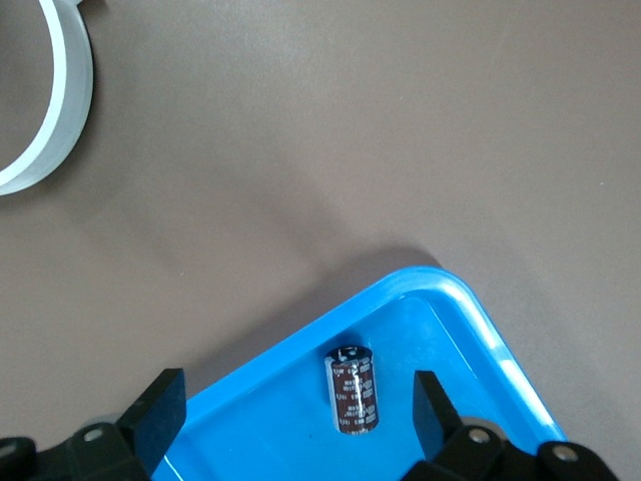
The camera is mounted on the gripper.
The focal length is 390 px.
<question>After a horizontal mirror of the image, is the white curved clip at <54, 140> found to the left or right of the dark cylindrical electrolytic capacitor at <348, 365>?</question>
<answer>Right</answer>
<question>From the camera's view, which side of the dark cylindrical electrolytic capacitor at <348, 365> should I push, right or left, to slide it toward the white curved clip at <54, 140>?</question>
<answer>Right</answer>
